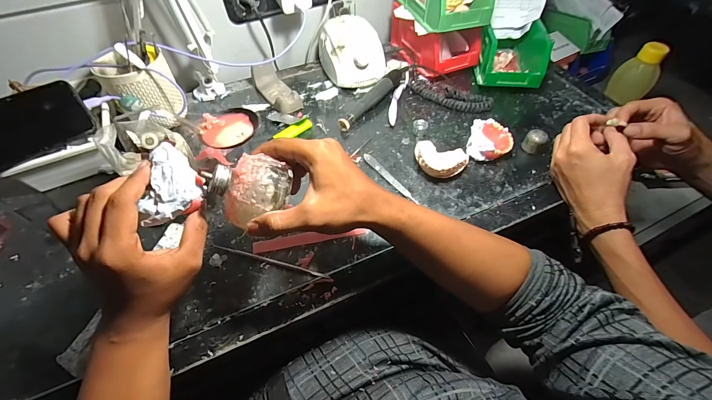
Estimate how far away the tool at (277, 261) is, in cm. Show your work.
Edges: (211, 244), (331, 278)
True span across the view ~ 15.5 cm
Apparent span = sqrt((331 - 211)**2 + (278 - 244)**2) = 125 px
Focal length ~ 320 px
Distance = focal length * true span / apparent span = 320 * 15.5 / 125 = 39.7 cm
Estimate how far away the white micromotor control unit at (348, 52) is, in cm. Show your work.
Edges: (352, 15), (352, 88)
True span across the view ~ 14.1 cm
Apparent span = 88 - 15 = 73 px
Distance = focal length * true span / apparent span = 320 * 14.1 / 73 = 61.8 cm
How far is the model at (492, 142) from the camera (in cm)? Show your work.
Edges: (466, 143), (513, 142)
True span across the view ~ 7.3 cm
Apparent span = sqrt((513 - 466)**2 + (143 - 142)**2) = 47 px
Distance = focal length * true span / apparent span = 320 * 7.3 / 47 = 49.7 cm
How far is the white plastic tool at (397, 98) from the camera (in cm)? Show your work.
Edges: (407, 70), (389, 124)
True span across the view ~ 10.5 cm
Apparent span = sqrt((407 - 389)**2 + (124 - 70)**2) = 57 px
Distance = focal length * true span / apparent span = 320 * 10.5 / 57 = 58.9 cm
